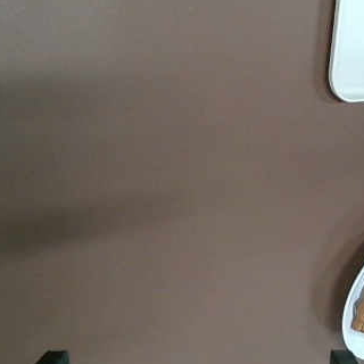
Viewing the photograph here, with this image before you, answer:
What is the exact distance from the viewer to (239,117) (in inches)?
17.06

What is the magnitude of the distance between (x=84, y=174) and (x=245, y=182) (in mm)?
166

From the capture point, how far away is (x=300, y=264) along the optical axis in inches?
21.02

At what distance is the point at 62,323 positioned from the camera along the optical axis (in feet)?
1.407

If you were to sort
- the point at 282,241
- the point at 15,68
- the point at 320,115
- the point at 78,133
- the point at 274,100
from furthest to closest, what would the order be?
the point at 282,241, the point at 320,115, the point at 274,100, the point at 78,133, the point at 15,68

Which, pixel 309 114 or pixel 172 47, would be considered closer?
pixel 172 47

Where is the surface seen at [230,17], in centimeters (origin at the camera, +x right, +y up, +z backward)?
(4.4, 14.8, -39.7)

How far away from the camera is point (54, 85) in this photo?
35.9 cm

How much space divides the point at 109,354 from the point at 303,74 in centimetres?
35.3

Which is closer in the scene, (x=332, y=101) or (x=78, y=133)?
(x=78, y=133)

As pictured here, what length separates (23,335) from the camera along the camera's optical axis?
41.7cm

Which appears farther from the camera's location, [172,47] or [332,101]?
[332,101]

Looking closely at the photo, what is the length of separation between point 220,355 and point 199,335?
4.9cm

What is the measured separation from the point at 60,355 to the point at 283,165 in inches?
14.49

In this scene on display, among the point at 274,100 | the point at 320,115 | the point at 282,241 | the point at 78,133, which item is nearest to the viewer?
the point at 78,133

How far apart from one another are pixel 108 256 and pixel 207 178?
0.121m

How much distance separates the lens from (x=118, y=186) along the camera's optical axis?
0.407m

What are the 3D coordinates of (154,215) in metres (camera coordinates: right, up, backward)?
(-0.026, -0.033, -0.431)

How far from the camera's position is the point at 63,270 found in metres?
0.412

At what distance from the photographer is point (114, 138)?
0.391 metres

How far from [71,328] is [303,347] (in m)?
0.326

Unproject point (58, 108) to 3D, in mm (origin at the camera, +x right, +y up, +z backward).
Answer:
(-98, 59, -366)

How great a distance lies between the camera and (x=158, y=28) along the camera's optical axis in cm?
37.6
